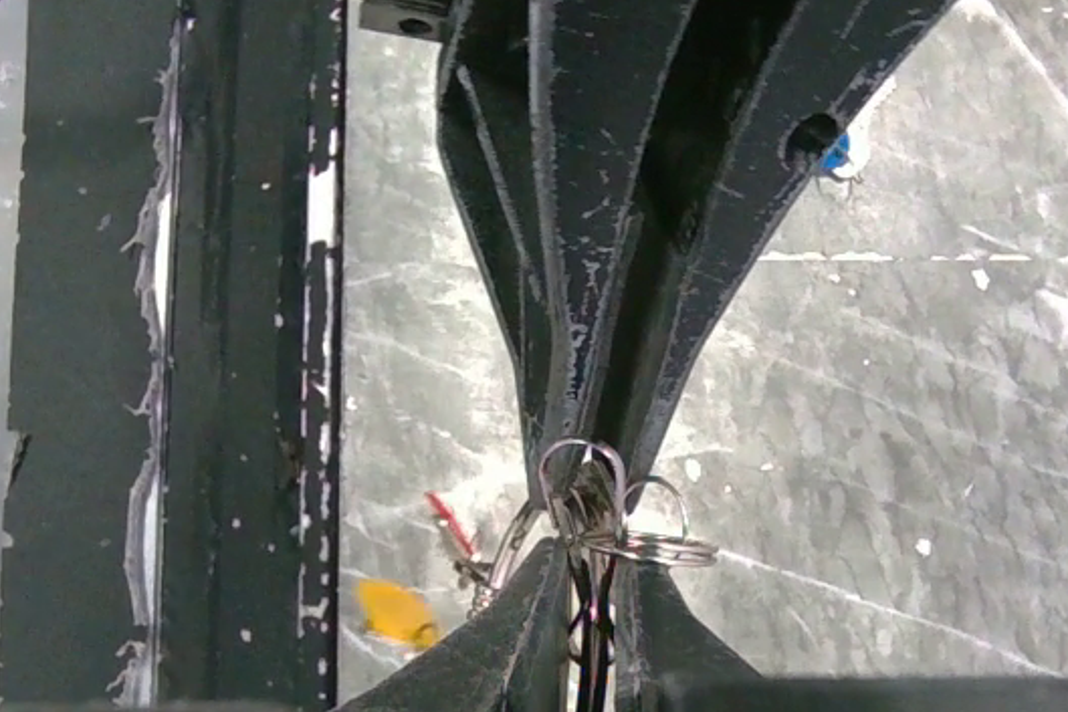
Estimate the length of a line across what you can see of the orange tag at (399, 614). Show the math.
Real size ≈ 2.9 cm
Edges: (357, 602), (433, 624)
Size in pixels = √((433 - 357)² + (624 - 602)²) = 79 px
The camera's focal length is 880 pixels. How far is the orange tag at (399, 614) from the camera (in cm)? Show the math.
Depth = focal length · real size / size in pixels = 880 · 2.9 / 79 = 32.3 cm
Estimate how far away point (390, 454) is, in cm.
33.0
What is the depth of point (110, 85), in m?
0.335
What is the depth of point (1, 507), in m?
0.315
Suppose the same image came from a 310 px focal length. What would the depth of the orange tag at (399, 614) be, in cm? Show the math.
Depth = focal length · real size / size in pixels = 310 · 2.9 / 79 = 11.4 cm
